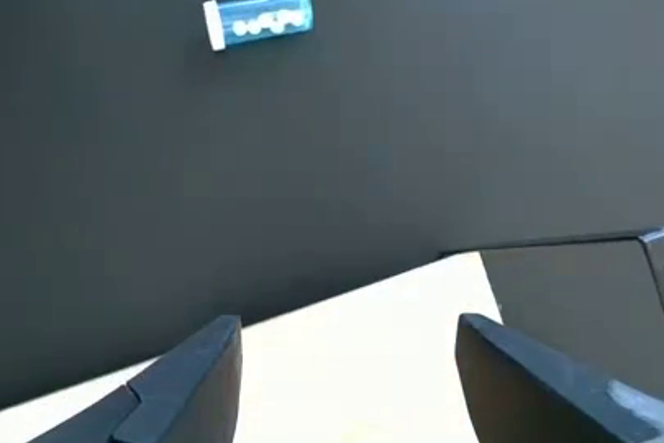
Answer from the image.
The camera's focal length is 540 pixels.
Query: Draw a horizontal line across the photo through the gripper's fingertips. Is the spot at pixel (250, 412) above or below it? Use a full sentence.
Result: The spot at pixel (250, 412) appears below the gripper's fingertips in the photo.
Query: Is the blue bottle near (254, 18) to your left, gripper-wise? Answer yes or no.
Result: Yes
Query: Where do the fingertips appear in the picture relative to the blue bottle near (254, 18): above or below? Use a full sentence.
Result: In the picture, the fingertips are below the blue bottle near (254, 18).
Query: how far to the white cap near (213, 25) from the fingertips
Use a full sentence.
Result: Right now, the white cap near (213, 25) is 260 mm from the gripper tips.
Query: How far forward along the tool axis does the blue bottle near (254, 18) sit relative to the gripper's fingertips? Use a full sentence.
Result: The along-axis distance from the fingertips to the blue bottle near (254, 18) works out to 246 mm.
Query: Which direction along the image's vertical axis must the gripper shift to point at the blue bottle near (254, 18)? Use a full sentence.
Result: To face the blue bottle near (254, 18) head-on, the arm should shift in its camera frame up.
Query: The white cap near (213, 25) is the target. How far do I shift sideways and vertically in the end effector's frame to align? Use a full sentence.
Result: It's 69 mm to the left and 72 mm up in the gripper's frame.
